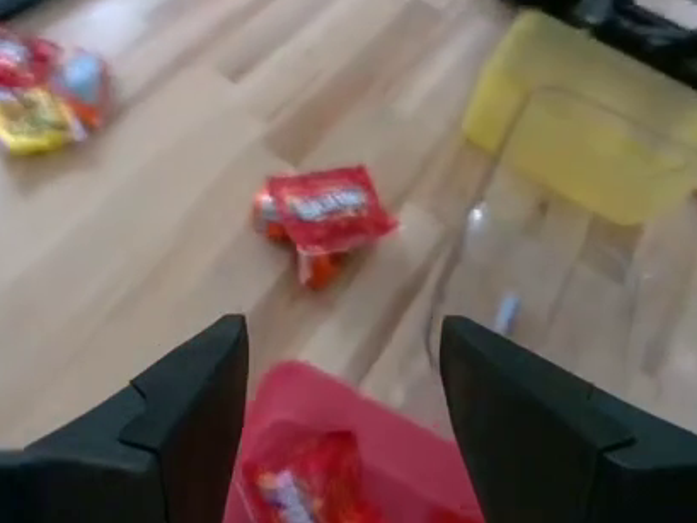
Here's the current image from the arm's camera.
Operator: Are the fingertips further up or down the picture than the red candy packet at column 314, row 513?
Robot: Up.
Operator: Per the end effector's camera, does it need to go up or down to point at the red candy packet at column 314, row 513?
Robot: Down.
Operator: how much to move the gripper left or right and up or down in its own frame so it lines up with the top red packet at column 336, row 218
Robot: 0.6 inches right, 2.2 inches down.
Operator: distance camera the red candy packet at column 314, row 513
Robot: Around 11.6 inches.
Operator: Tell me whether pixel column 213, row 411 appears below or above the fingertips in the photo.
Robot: Below.
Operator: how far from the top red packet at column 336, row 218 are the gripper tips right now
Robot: Around 10.8 inches.
